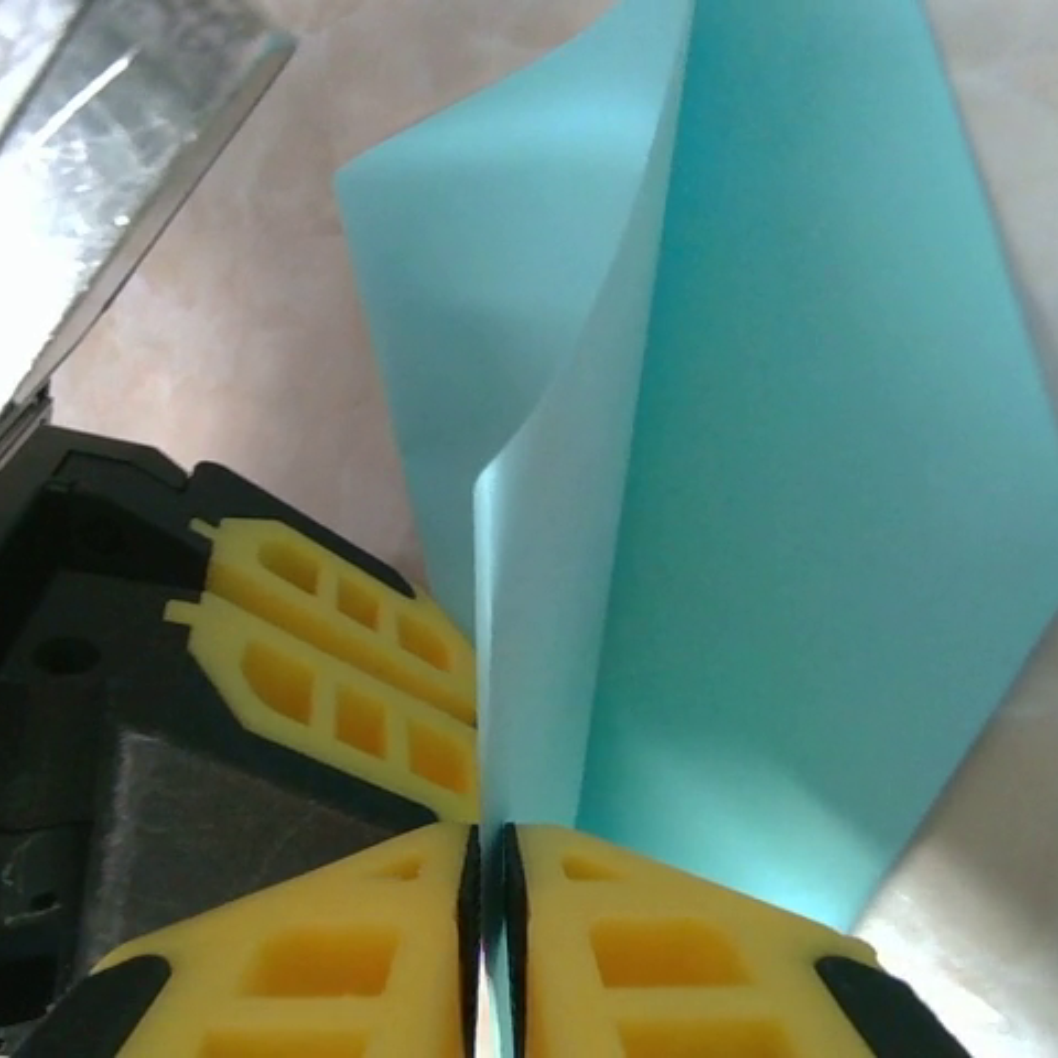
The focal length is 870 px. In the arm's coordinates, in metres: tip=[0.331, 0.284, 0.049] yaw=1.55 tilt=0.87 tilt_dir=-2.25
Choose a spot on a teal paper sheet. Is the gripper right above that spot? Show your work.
Teal paper sheet: at (746, 682)
Where the gripper would land: (672, 800)
Offset right in the picture ≈ 0.011 m
Offset up in the picture ≈ 0.016 m
Picture right, in the arm's axes = (cos(yaw), sin(yaw)) = (cos(1.55), sin(1.55)) = (0.021, 1.000)
Picture up, in the arm's axes = (-sin(yaw), cos(yaw)) = (-1.000, 0.021)
Move = offset right * picture right + offset up * picture up = 0.011 * (0.021, 1.000) + 0.016 * (-1.000, 0.021) = (-0.016, 0.011) m
New position = tip + move = (0.331, 0.284) + (-0.016, 0.011) = (0.315, 0.295) m
Distance to move = sqrt((-0.016)^2 + 0.011^2) = 0.019 m
Lined up (within 0.02 m)? 0.019 < 0.02, so yes
